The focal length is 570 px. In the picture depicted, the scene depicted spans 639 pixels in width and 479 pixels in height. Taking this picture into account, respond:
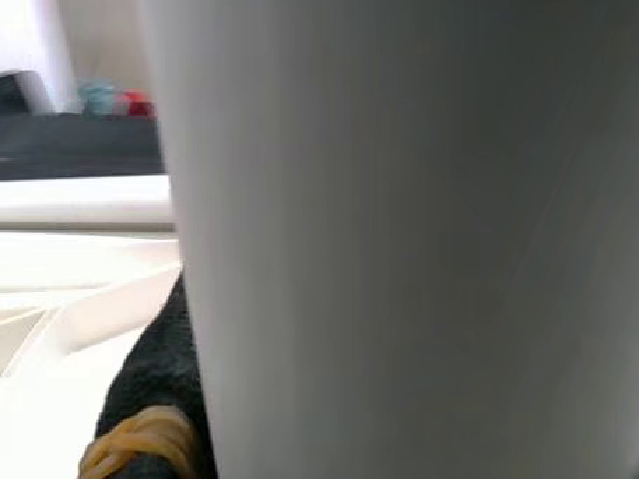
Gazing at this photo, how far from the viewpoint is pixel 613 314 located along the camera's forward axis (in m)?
0.054

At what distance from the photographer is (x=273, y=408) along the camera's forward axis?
6.3 centimetres

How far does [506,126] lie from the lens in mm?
44

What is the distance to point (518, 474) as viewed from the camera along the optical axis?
0.209ft

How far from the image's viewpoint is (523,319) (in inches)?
2.08

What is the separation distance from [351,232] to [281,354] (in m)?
0.016

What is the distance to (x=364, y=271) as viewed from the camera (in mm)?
51

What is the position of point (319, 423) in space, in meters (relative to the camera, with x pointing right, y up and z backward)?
(0.000, -0.019, -0.061)

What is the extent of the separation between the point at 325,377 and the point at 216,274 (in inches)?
0.60

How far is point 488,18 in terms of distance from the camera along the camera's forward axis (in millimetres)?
41

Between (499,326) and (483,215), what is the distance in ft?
0.038

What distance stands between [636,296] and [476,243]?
1.7 centimetres

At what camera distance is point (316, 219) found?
50mm

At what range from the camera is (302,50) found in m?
0.044

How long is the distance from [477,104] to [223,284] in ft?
0.102

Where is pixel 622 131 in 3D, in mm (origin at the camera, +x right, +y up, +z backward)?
(24, 8, -45)

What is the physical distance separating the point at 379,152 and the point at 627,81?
19 mm

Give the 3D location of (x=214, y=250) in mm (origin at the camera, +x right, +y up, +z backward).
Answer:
(-11, -1, -58)
